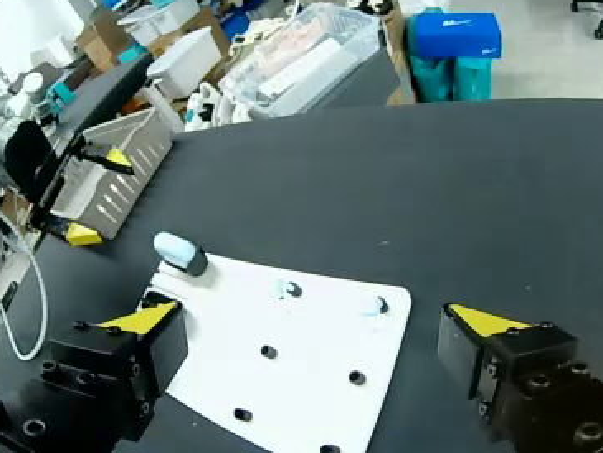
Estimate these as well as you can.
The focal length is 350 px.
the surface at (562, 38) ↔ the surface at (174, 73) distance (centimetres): 217.3
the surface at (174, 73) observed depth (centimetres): 158.6
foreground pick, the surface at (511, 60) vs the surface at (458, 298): surface at (458, 298)
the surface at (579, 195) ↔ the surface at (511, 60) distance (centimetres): 168.5
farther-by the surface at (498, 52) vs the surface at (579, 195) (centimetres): 73.9
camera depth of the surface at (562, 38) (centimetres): 133.7
